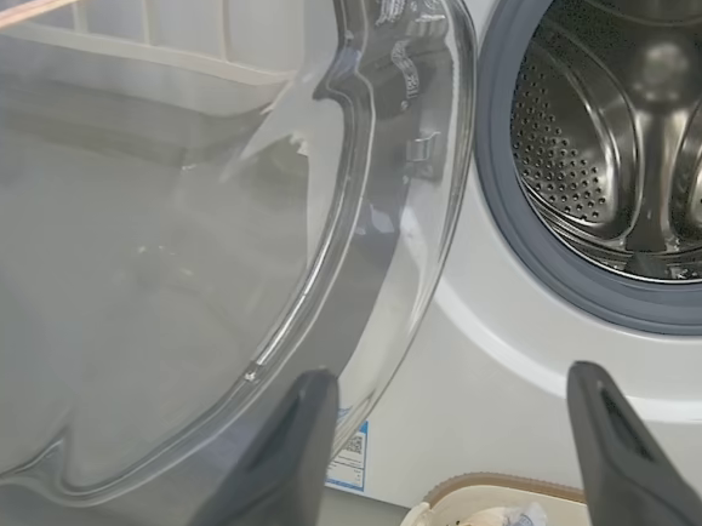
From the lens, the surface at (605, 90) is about 66.8 cm away.
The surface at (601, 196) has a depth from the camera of 73.8 cm.
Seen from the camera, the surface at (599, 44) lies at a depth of 63.9 cm.
